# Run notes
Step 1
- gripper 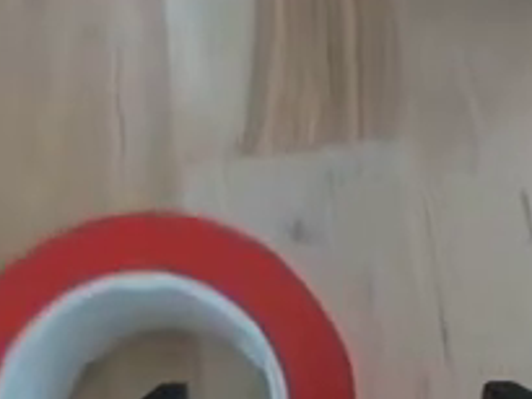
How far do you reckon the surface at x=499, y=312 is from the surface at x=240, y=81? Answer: about 6.3 centimeters
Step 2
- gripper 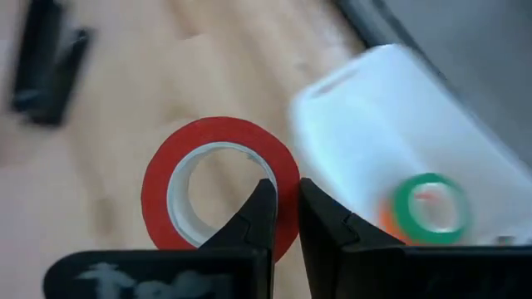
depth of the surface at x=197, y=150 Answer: about 11.1 centimeters
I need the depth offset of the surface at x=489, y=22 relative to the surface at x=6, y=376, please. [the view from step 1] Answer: about 4.3 centimeters
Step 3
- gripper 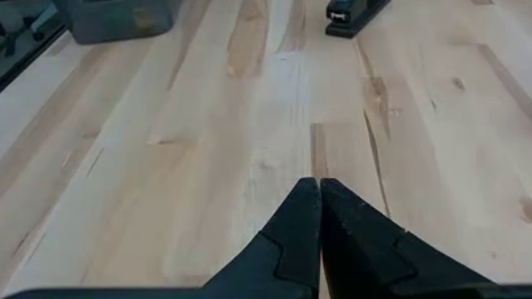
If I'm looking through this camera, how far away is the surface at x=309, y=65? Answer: about 40.7 centimeters
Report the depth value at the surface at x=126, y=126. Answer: about 36.3 centimeters
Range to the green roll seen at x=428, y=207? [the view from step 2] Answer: about 23.5 centimeters
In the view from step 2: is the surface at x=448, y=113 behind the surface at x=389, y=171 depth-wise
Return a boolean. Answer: false
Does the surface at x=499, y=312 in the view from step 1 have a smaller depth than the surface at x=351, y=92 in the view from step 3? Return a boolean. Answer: true
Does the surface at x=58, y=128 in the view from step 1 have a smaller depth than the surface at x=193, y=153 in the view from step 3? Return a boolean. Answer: true
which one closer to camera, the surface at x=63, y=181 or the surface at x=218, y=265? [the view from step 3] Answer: the surface at x=218, y=265
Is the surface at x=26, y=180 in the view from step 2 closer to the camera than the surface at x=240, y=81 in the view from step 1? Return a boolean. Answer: false
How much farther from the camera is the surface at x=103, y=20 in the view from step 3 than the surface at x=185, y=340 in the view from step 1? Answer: 34.4 centimeters
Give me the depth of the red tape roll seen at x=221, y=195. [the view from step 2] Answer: about 26.3 centimeters
